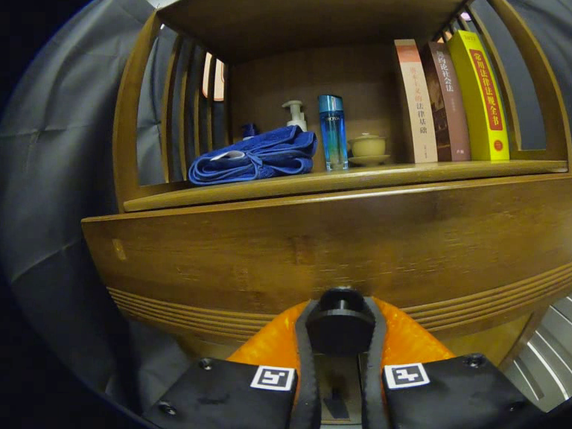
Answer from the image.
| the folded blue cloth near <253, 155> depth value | 33.3 cm |
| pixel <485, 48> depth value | 20.7 cm |
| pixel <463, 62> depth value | 25.2 cm |
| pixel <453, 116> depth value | 32.1 cm |
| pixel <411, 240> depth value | 14.8 cm |
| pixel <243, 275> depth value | 18.0 cm |
